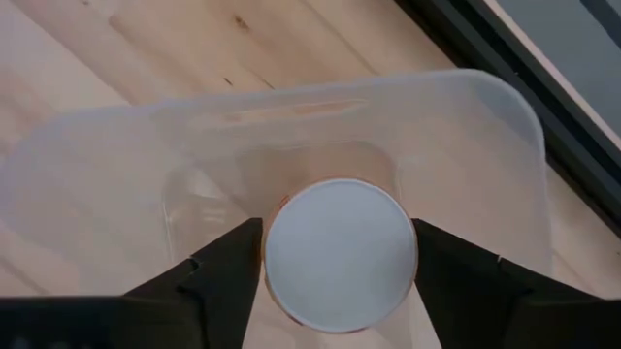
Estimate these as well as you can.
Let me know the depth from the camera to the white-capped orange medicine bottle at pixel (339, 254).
Somewhere near 90 millimetres.
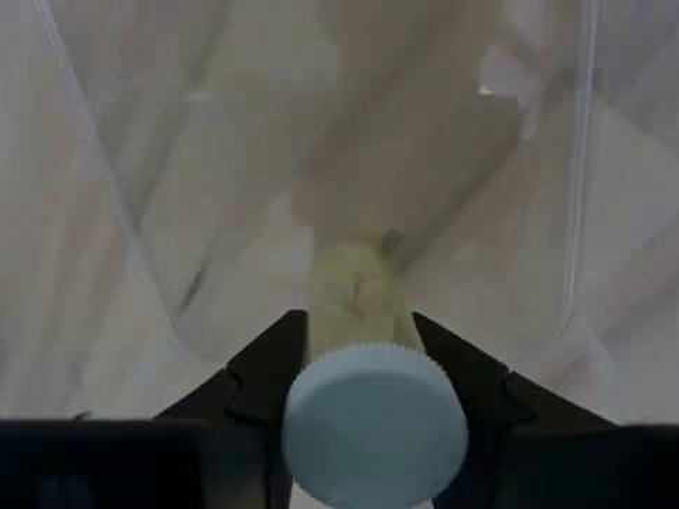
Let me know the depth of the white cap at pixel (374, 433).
Somewhere near 62 millimetres.
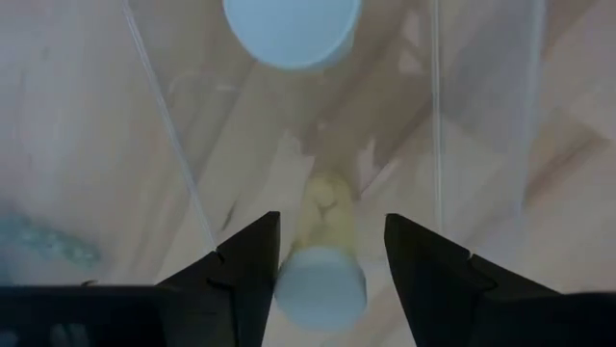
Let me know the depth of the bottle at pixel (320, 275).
Somewhere near 85 millimetres.
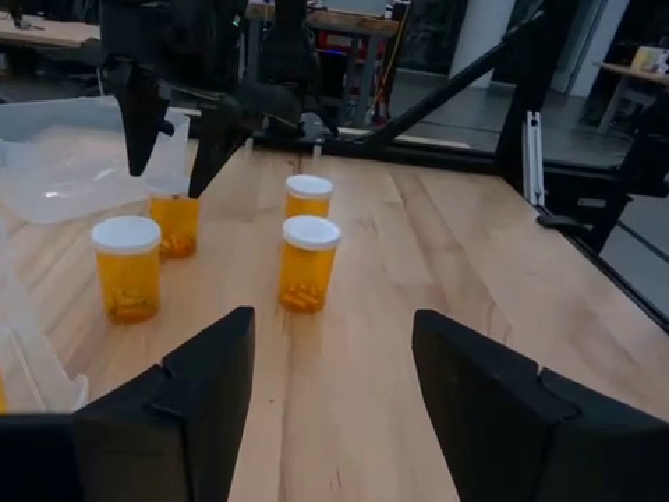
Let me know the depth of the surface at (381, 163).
Somewhere near 717 millimetres.
